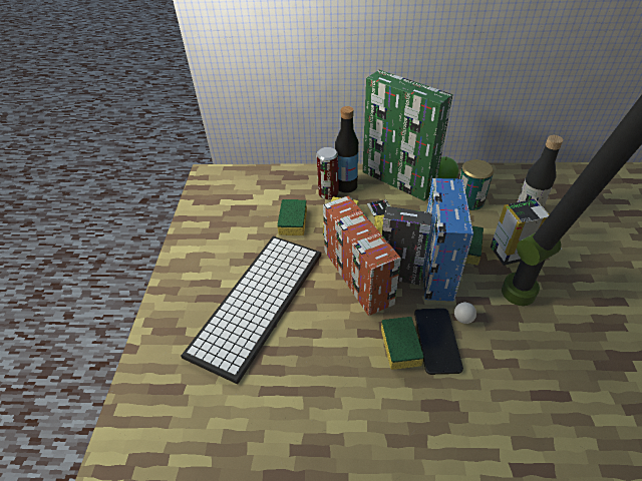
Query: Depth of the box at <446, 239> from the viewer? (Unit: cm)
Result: 86.1
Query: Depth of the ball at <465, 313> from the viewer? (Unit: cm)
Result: 92.2
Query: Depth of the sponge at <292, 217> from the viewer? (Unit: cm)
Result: 113.6
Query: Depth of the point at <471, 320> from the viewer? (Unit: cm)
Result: 92.7
